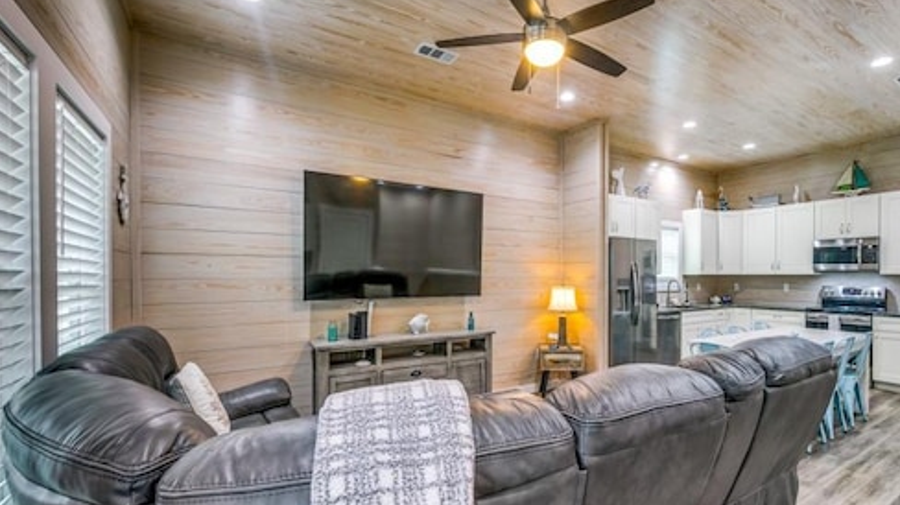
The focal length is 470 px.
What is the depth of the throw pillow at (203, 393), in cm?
191.0
